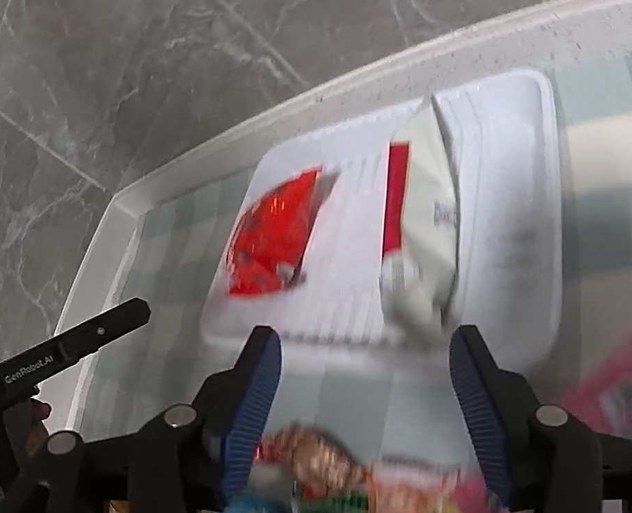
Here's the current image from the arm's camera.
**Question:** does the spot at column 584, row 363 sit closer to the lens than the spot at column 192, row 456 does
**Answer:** No

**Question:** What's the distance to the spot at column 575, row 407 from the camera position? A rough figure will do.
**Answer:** 14 centimetres

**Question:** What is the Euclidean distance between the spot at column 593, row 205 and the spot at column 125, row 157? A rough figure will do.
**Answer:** 56 centimetres

